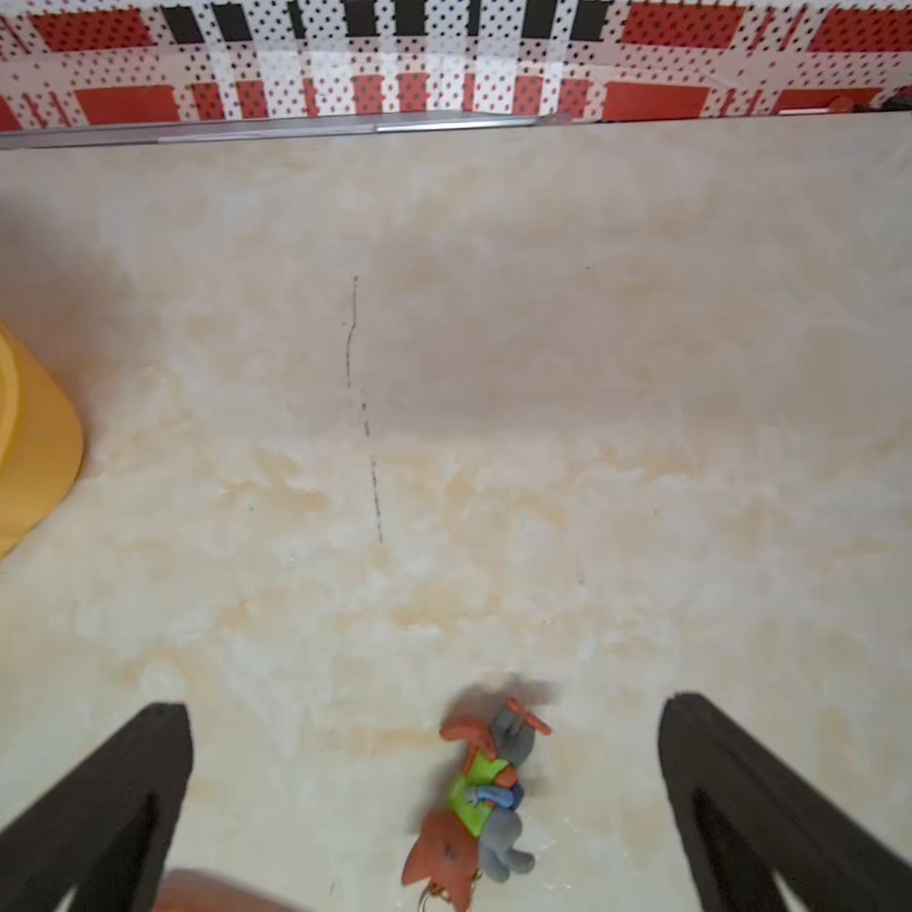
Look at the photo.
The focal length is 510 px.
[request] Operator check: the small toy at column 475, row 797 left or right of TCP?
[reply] Aligning the TCP with the small toy at column 475, row 797 requires a shift to the right.
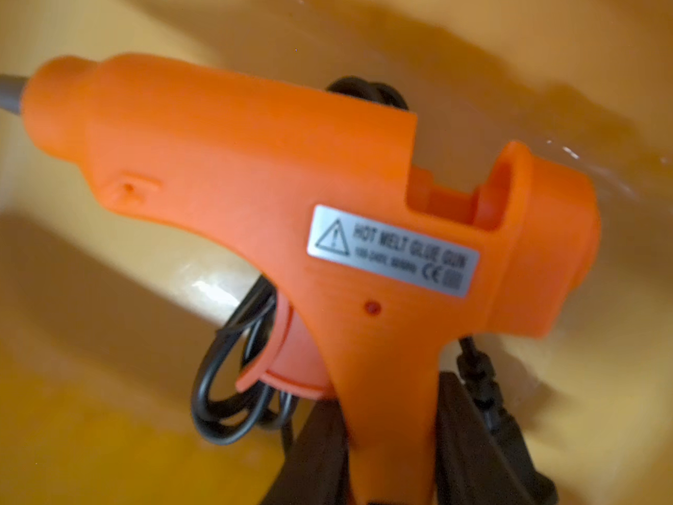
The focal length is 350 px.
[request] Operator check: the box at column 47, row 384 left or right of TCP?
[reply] Aligning the TCP with the box at column 47, row 384 requires a shift to the left.
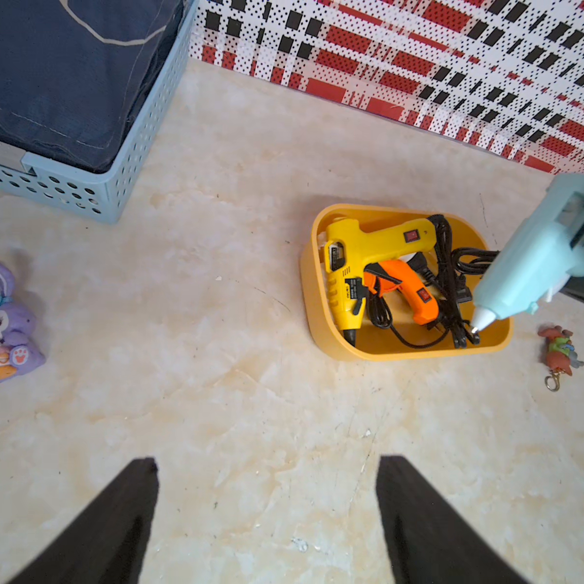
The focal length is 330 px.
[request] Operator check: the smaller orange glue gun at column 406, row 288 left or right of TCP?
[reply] Aligning the TCP with the smaller orange glue gun at column 406, row 288 requires a shift to the right.
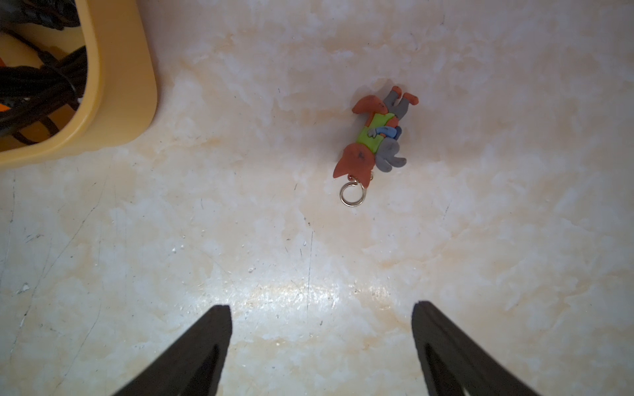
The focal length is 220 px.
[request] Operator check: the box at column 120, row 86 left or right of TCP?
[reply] Aligning the TCP with the box at column 120, row 86 requires a shift to the left.
